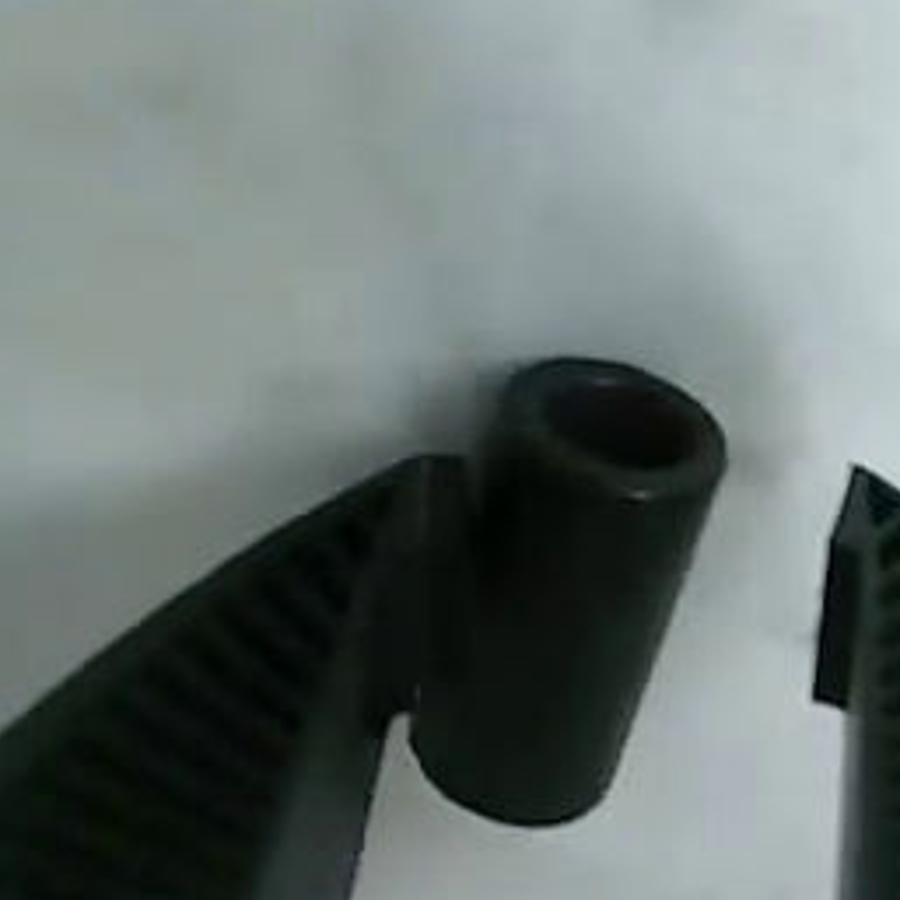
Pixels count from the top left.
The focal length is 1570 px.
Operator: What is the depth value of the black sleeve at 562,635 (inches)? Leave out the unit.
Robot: 4.8
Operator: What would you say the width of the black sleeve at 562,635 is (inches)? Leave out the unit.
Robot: 0.6
